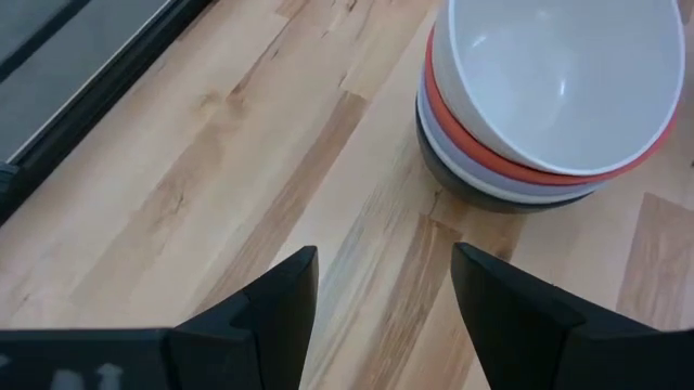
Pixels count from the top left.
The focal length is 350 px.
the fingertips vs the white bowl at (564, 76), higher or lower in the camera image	Lower.
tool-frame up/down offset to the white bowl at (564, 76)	5.3 cm up.
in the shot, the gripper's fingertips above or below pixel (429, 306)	Above.
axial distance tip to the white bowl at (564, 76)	16.1 cm.
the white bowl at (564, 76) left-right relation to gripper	Right.
